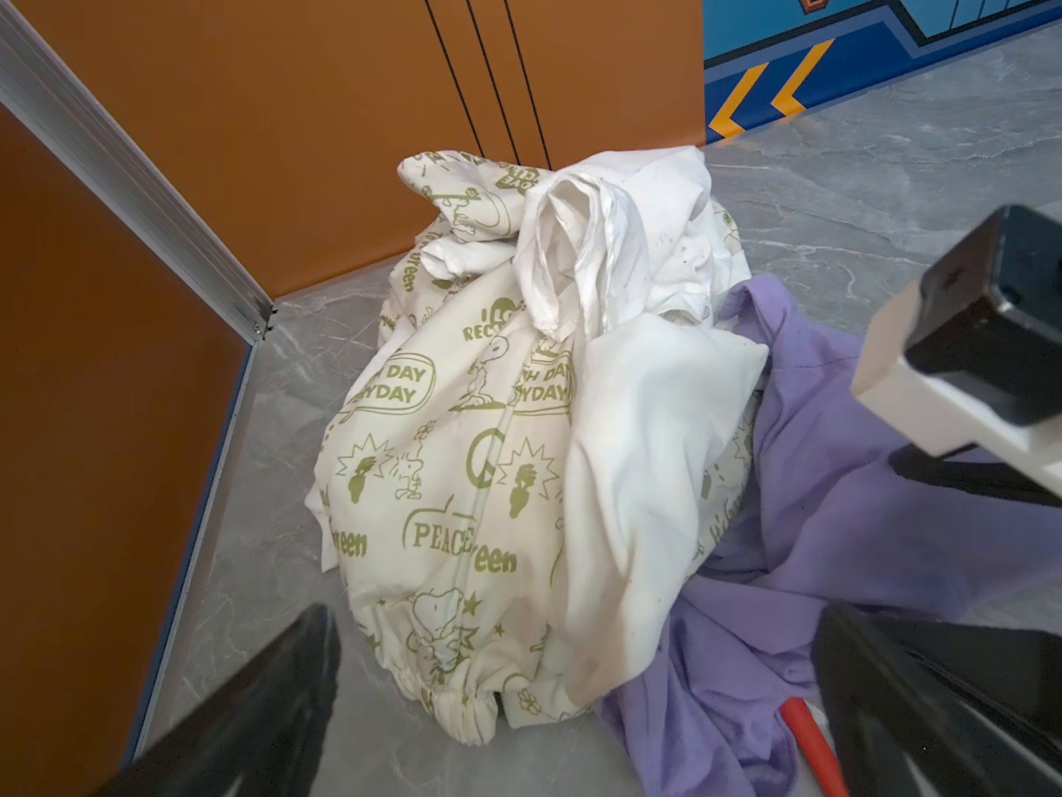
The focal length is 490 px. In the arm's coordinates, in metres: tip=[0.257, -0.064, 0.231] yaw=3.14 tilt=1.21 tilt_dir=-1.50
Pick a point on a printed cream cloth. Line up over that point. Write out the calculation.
Printed cream cloth: pixel (442, 467)
Where the gripper would land: (661, 746)
Offset right in the picture ≈ -0.101 m
Offset up in the picture ≈ 0.113 m
Picture right, in the arm's axes = (cos(yaw), sin(yaw)) = (cos(3.14), sin(3.14)) = (-1.000, 0.002)
Picture up, in the arm's axes = (-sin(yaw), cos(yaw)) = (-0.002, -1.000)
Move = offset right · picture right + offset up · picture up = -0.101 · (-1.000, 0.002) + 0.113 · (-0.002, -1.000) = (0.101, -0.113) m
Target = tip + move = (0.257, -0.064) + (0.101, -0.113) = (0.358, -0.177) m
Length of the move = √(0.101² + (-0.113)²) = 0.152 m
Lined up to begin with (within 0.02 m)? 0.152 ≥ 0.02, so no
